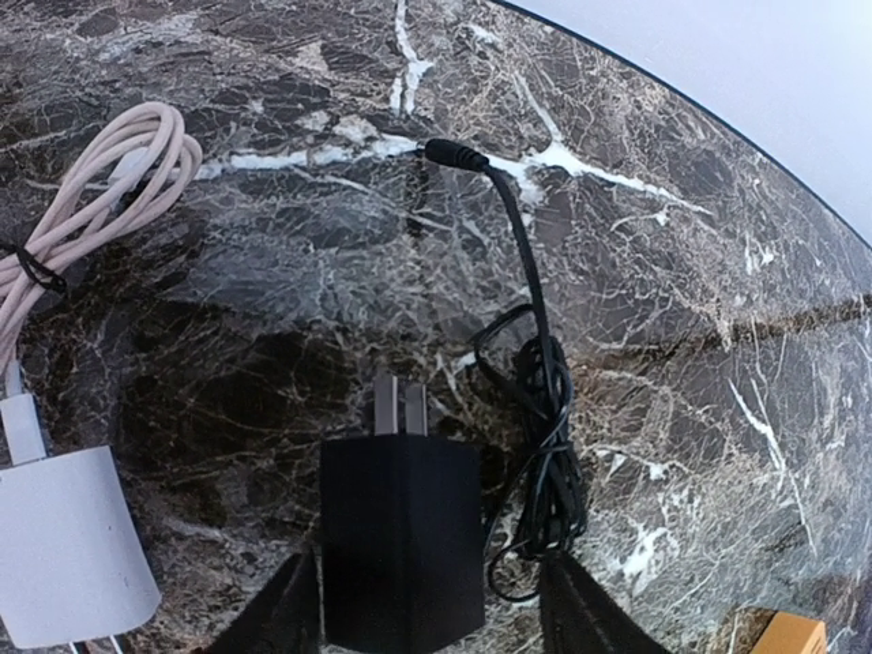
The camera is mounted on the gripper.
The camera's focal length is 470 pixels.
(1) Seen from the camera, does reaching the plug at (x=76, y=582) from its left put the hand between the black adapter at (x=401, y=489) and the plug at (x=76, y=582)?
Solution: no
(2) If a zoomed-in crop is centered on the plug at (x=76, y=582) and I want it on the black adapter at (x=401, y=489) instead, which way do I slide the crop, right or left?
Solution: right
